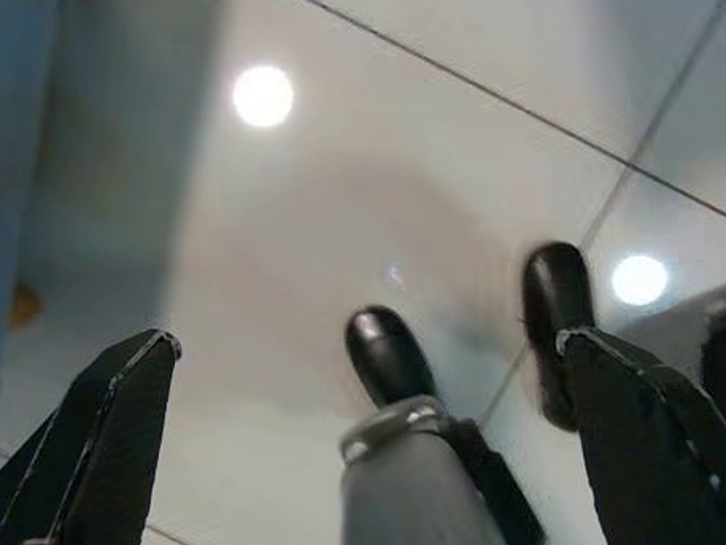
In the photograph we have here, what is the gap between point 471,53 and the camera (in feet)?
2.191

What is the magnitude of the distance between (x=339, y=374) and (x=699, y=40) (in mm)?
498

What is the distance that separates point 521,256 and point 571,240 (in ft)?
0.173

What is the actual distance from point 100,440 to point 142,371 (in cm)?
1.8

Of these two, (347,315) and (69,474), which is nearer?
(69,474)

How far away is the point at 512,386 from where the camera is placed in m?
0.692

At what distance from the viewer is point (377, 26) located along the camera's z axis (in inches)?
26.17

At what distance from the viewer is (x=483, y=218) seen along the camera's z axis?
67.4 cm

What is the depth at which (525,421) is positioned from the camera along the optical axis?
2.279 ft

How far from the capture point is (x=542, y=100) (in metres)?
0.668

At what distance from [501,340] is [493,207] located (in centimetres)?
13.9

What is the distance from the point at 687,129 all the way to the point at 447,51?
0.253 metres

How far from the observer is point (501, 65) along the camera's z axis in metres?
0.667

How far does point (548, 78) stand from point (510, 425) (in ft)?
1.185

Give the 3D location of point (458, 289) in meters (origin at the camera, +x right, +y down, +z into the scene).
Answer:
(0.099, 0.018, 0.681)

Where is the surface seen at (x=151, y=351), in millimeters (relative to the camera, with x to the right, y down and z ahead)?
(-33, 13, 100)

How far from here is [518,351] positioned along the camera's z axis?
689 millimetres

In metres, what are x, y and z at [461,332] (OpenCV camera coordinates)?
(0.103, 0.064, 0.686)

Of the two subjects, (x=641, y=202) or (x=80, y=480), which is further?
(x=641, y=202)

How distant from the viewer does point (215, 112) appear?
684mm
